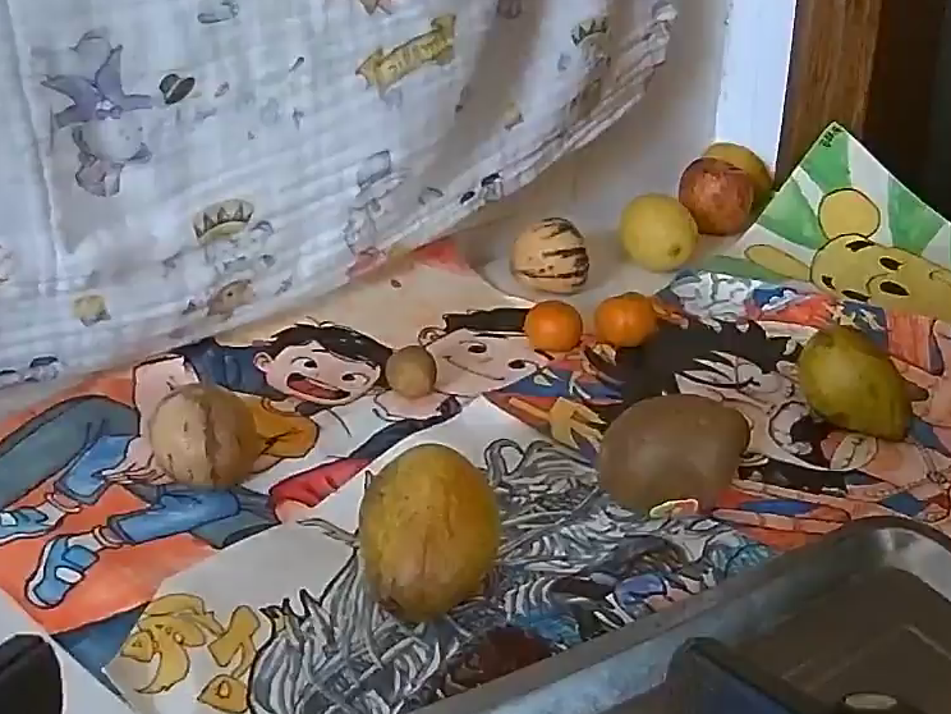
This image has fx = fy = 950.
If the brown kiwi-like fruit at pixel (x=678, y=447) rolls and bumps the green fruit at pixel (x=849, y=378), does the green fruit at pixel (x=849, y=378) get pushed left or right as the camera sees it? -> Right.
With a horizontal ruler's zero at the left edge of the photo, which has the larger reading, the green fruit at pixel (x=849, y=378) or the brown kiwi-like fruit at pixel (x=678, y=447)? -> The green fruit.
